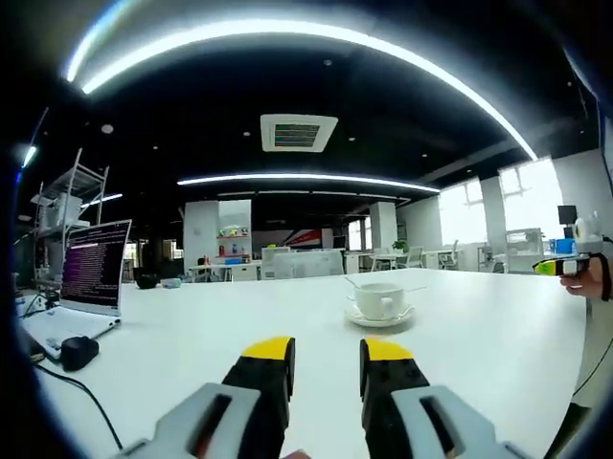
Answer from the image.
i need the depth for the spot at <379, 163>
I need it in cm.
~368.2 centimeters
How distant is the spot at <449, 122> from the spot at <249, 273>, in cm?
~388.2 centimeters
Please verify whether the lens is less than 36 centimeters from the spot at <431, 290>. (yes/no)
No
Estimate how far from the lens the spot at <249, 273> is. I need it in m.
~3.088 meters
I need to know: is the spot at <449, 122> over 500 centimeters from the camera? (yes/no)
No
